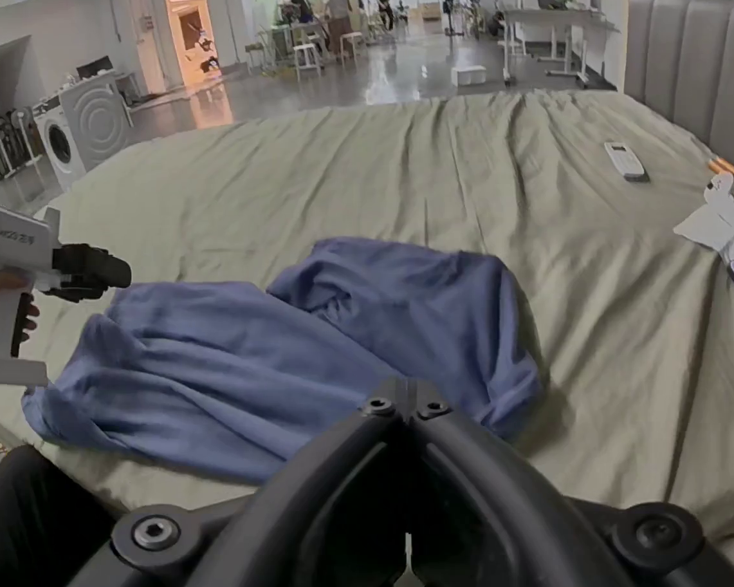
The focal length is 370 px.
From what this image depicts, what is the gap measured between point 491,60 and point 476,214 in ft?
15.02

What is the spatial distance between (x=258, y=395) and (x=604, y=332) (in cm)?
33.8

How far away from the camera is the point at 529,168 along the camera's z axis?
0.57 m

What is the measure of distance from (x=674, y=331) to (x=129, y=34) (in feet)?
29.09

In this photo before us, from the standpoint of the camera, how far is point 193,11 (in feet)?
17.80

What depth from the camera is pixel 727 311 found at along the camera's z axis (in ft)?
0.92

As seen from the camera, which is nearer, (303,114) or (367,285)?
(367,285)

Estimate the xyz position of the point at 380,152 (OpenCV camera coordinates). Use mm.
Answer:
(25, -290, 714)

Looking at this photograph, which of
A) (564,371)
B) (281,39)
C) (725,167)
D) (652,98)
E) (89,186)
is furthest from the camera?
(281,39)

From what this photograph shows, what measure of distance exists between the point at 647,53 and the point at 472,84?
8.335 feet

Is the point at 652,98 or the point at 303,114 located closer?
the point at 652,98

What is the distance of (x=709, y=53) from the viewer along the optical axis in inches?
16.18

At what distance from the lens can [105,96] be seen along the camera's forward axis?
6.869 ft

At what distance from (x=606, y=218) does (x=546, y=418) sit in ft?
1.07

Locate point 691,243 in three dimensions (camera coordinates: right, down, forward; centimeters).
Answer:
(43.7, -4.6, 35.9)

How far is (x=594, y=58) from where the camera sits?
8.553 feet

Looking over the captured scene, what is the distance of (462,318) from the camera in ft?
1.15

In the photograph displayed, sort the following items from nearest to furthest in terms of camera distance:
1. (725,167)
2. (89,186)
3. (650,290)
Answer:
(650,290) → (725,167) → (89,186)

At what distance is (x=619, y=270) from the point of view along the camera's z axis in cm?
36.3

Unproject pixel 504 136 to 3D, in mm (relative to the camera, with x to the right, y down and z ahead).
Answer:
(290, -326, 681)

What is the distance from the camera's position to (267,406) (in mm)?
322

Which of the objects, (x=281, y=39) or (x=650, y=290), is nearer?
(x=650, y=290)

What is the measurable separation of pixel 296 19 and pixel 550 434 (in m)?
7.04
